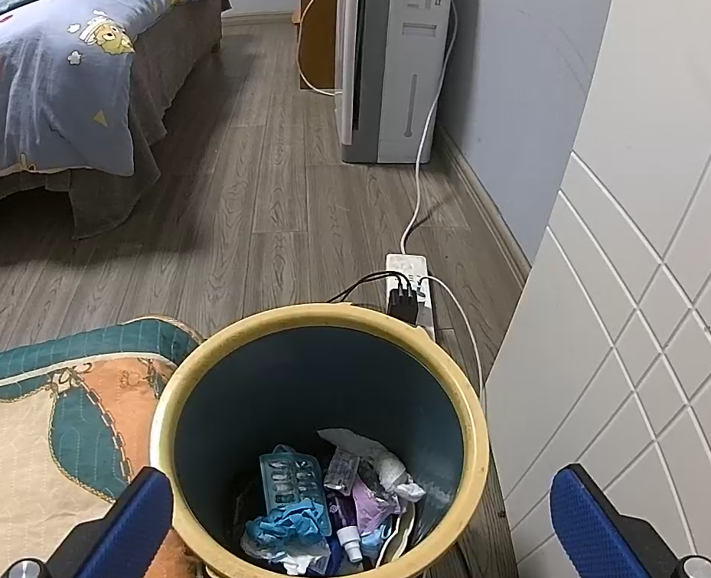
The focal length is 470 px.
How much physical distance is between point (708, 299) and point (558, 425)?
234 mm

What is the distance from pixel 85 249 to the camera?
3.038 ft

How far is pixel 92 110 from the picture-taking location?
29.86 inches

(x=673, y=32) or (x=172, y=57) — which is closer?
(x=673, y=32)

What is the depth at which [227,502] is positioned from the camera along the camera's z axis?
1.370 ft

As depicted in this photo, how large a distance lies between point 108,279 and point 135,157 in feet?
0.927

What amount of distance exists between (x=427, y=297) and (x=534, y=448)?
367 mm

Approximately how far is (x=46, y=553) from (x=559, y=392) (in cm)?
48.6

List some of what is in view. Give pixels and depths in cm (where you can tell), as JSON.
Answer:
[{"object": "trash", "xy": [334, 506]}, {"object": "bin", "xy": [320, 454], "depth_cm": 52.0}]

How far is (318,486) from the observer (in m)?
0.468

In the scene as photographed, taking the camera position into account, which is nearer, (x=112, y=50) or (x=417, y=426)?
(x=417, y=426)

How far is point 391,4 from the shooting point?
94.2 cm

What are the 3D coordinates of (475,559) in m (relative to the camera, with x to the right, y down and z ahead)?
(0.149, 0.328, 0.497)

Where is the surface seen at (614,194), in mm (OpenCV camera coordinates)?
(210, -82, 339)

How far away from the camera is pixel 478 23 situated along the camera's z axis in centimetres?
93.6

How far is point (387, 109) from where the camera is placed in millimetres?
1128

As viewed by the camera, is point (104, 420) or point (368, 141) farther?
point (368, 141)

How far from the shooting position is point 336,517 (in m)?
0.451
